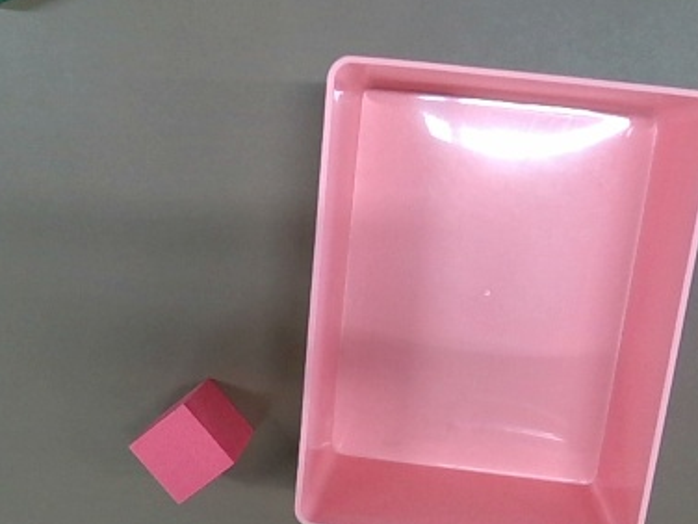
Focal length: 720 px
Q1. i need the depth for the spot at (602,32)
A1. 20.1 inches.

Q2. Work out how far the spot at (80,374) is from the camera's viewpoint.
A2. 24.3 inches.

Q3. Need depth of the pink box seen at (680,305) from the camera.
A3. 17.4 inches.

